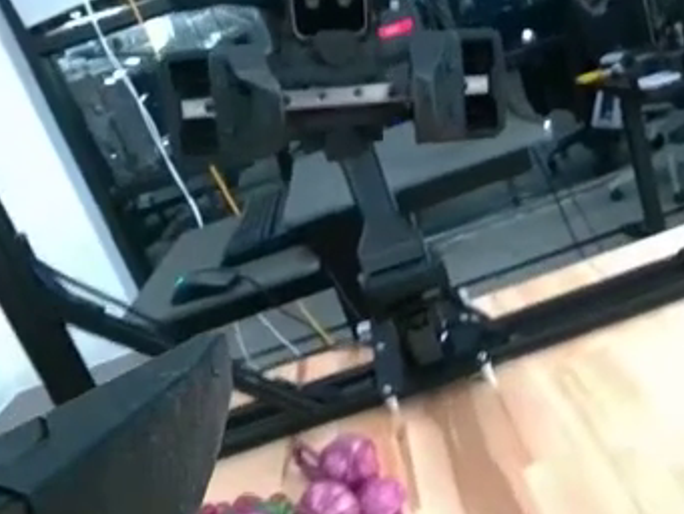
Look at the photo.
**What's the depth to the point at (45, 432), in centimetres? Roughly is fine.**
It's 7 cm away.

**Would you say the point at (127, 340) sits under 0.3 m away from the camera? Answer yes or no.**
No

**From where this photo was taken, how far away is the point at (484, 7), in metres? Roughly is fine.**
Roughly 3.41 m from the viewpoint.

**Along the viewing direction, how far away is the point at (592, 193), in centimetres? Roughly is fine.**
Its depth is about 360 cm.

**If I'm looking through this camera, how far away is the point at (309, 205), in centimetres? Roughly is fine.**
Estimated at 114 cm.

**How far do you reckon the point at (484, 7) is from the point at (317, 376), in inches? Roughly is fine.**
Somewhere around 122 in.

